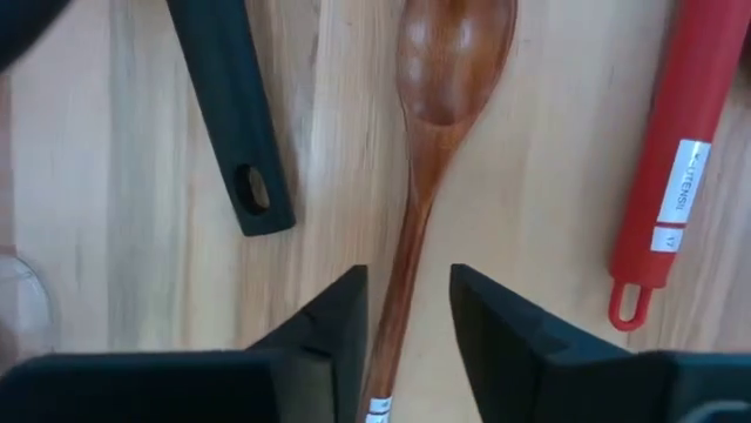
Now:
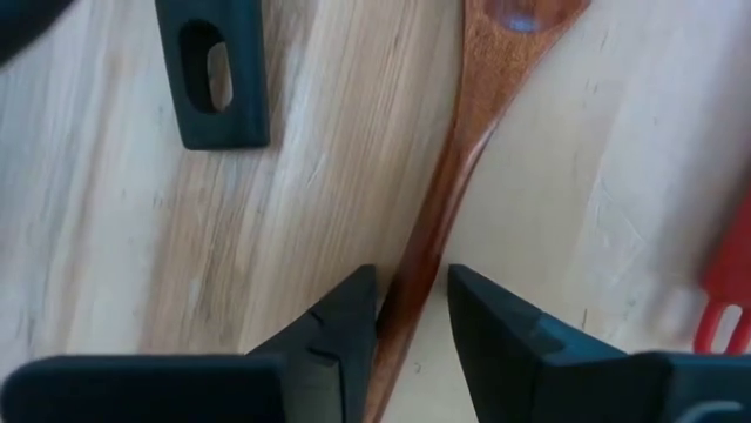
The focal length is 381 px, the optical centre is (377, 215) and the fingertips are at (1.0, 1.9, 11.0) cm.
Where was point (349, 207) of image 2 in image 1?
[354, 254]
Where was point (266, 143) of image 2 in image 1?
[293, 226]
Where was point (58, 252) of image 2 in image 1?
[174, 309]
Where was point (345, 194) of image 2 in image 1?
[350, 248]
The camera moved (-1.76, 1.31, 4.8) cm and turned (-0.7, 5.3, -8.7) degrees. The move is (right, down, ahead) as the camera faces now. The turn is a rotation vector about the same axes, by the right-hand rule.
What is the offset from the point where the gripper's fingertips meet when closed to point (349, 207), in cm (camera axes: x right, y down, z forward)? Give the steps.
In image 1: (354, 254)
Lens distortion: small
Corrected for the turn = (354, 254) rotated by (0.7, -5.3, 8.7) degrees = (313, 243)
Disparity in x = 313 - 349 = -36 px
Pixels from centre = 313 - 377 = -64 px
Depth = (focal length × move right - pixels from centre × move ahead) / disparity = (381 × (-1.76) - (-64) × 4.8) / (-36) = (-670.56 - (-307.2)) / (-36) = -363.36 / (-36) = 10.1 cm
Right of the camera = (x - centre x) × depth / focal length = (349 - 377) × 10.1 / 381 = -0.7 cm
Down from the camera = (y - centre y) × depth / focal length = (207 - 215) × 10.1 / 381 = -0.2 cm
From the fingertips = (right, down, depth) - fingertips = (-0.7, -0.2, 10.1) - (1.0, 1.9, 11.0) = (-1.7, -2.1, -0.9) cm
If I closed now, would that point be between the fingertips? no
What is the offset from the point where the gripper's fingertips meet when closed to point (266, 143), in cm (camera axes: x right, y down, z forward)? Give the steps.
In image 1: (293, 226)
Lens distortion: small
Corrected for the turn = (293, 226) rotated by (0.7, -5.3, 8.7) degrees = (255, 206)
Disparity in y = 206 - 143 = 63 px
Pixels from centre = 206 - 215 = -9 px
Depth = (focal length × move down - pixels from centre × move ahead) / disparity = (381 × 1.31 - (-9) × 4.8) / 63 = (499.11 - (-43.2)) / 63 = 542.31 / 63 = 8.6 cm
Right of the camera = (x - centre x) × depth / focal length = (266 - 377) × 8.6 / 381 = -2.5 cm
Down from the camera = (y - centre y) × depth / focal length = (143 - 215) × 8.6 / 381 = -1.6 cm
From the fingertips = (right, down, depth) - fingertips = (-2.5, -1.6, 8.6) - (1.0, 1.9, 11.0) = (-3.5, -3.5, -2.4) cm
If I closed now, would that point be between the fingertips? no
